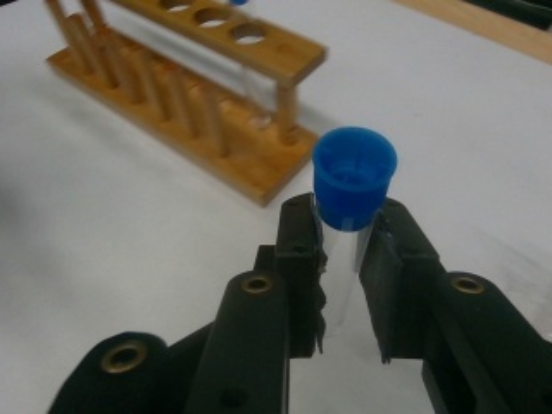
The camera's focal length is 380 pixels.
Query: How far is the spot at (x=318, y=75) from me, looking through this camera? In cm, please.
Result: 33.5 cm
Query: For this image, determine the depth of the spot at (x=257, y=94). In cm, please.
Result: 25.7 cm
Query: Give me the depth of the spot at (x=126, y=200). In cm, please.
Result: 26.2 cm
Query: Taking the spot at (x=375, y=287) as the reference, how far behind it is the spot at (x=420, y=57) in depth? In cm, please.
Result: 25.9 cm
Query: How far does the spot at (x=62, y=100) lie from the point of view of this shot? In cm, please.
Result: 32.4 cm
Query: Give the depth of the spot at (x=390, y=392) relative to the camera. In cm, please.
Result: 18.6 cm
Query: How far off is the spot at (x=390, y=392) from the spot at (x=62, y=100)? In cm, please.
Result: 32.8 cm
